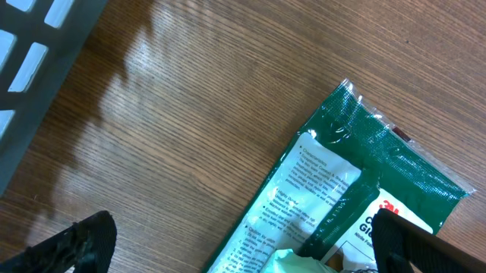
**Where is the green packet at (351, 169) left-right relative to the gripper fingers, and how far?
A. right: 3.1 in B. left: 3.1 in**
A. right: 3.1 in

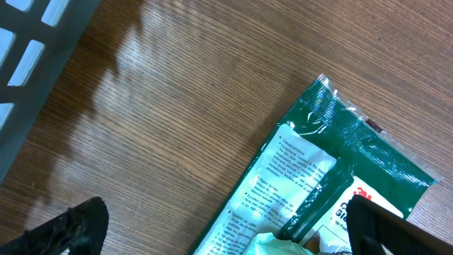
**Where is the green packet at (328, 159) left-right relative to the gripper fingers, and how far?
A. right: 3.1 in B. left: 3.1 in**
A. right: 3.1 in

